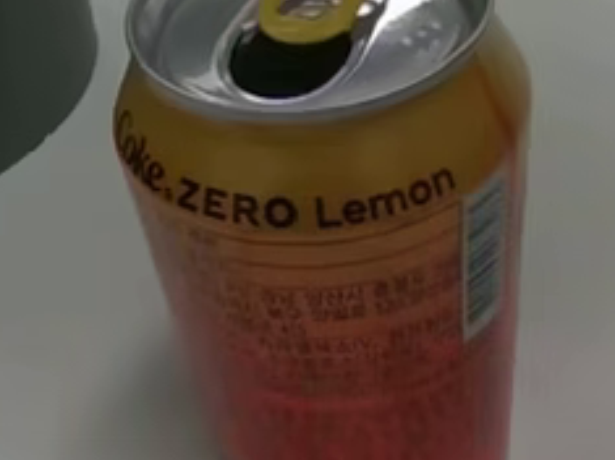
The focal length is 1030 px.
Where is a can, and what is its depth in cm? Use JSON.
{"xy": [336, 270], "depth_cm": 14.9}
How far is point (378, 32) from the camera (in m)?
0.149
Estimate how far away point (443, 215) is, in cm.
14.8
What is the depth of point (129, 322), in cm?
28.2
